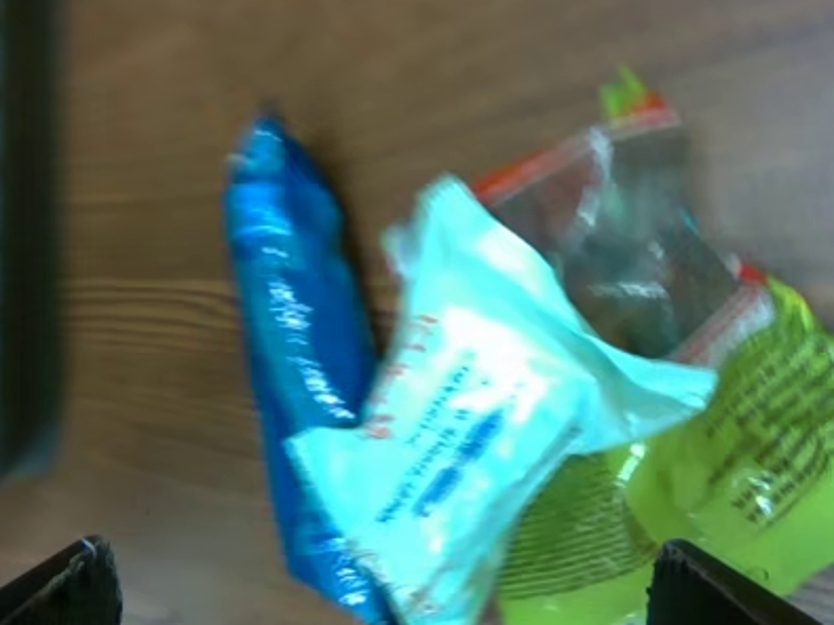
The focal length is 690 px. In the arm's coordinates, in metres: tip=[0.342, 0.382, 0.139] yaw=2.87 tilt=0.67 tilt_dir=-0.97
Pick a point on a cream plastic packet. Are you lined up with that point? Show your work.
Cream plastic packet: pixel (505, 393)
Where the gripper would land, going straight down: (560, 462)
Gap right in the image ≈ -0.012 m
Gap up in the image ≈ 0.016 m
Image right, in the arm's axes = (cos(yaw), sin(yaw)) = (cos(2.87), sin(2.87)) = (-0.963, 0.268)
Image up, in the arm's axes = (-sin(yaw), cos(yaw)) = (-0.268, -0.963)
Move = gap right · image right + gap up · image up = -0.012 · (-0.963, 0.268) + 0.016 · (-0.268, -0.963) = (0.007, -0.019) m
Goal = tip + move = (0.342, 0.382) + (0.007, -0.019) = (0.349, 0.363) m
Distance to move = √(0.007² + (-0.019)²) = 0.02025 m
Lined up (within 0.02 m)? 0.02025 ≥ 0.02, so no
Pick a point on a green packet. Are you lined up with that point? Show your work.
Green packet: pixel (830, 450)
Where the gripper would land, going straight down: (560, 462)
Gap right in the image ≈ 0.057 m
Gap up in the image ≈ 0.001 m
Image right, in the arm's axes = (cos(yaw), sin(yaw)) = (cos(2.87), sin(2.87)) = (-0.963, 0.268)
Image up, in the arm's axes = (-sin(yaw), cos(yaw)) = (-0.268, -0.963)
Move = gap right · image right + gap up · image up = 0.057 · (-0.963, 0.268) + 0.001 · (-0.268, -0.963) = (-0.055, 0.014) m
Goal = tip + move = (0.342, 0.382) + (-0.055, 0.014) = (0.287, 0.396) m
Distance to move = √((-0.055)² + 0.014²) = 0.057 m
Lined up (within 0.02 m)? 0.057 ≥ 0.02, so no
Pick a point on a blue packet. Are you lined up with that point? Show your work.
Blue packet: pixel (305, 313)
Where the gripper would land, going straight down: (560, 462)
Gap right in the image ≈ -0.104 m
Gap up in the image ≈ 0.035 m
Image right, in the arm's axes = (cos(yaw), sin(yaw)) = (cos(2.87), sin(2.87)) = (-0.963, 0.268)
Image up, in the arm's axes = (-sin(yaw), cos(yaw)) = (-0.268, -0.963)
Move = gap right · image right + gap up · image up = -0.104 · (-0.963, 0.268) + 0.035 · (-0.268, -0.963) = (0.091, -0.062) m
Goal = tip + move = (0.342, 0.382) + (0.091, -0.062) = (0.433, 0.320) m
Distance to move = √(0.091² + (-0.062)²) = 0.110 m
Lined up (within 0.02 m)? 0.110 ≥ 0.02, so no
